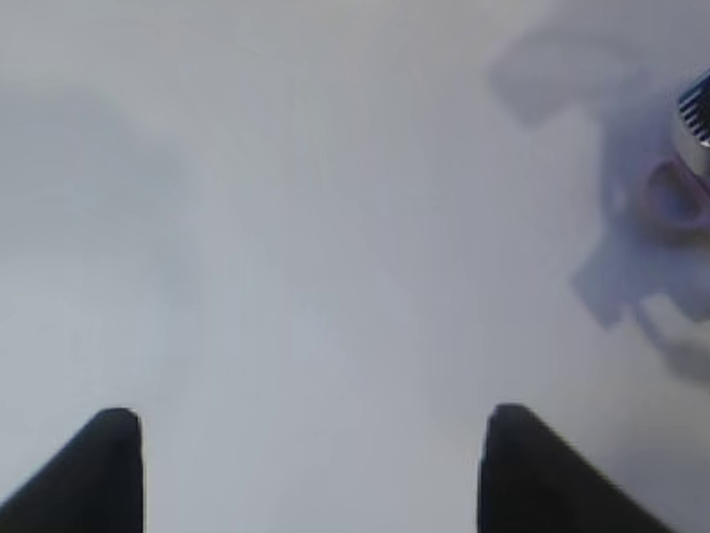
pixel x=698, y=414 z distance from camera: 395 millimeters.
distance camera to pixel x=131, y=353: 374 millimeters.
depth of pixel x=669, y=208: 396 millimeters.
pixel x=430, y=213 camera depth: 389 millimeters.
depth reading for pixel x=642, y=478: 392 millimeters.
